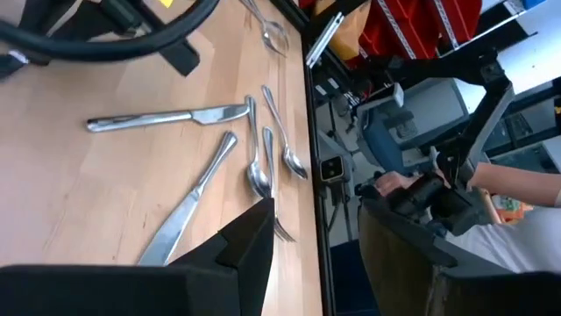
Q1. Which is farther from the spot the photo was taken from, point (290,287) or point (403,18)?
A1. Point (403,18) is the farther one.

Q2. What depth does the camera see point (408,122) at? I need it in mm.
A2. I'd estimate 2345 mm.

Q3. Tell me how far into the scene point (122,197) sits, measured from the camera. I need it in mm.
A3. Its depth is about 238 mm.

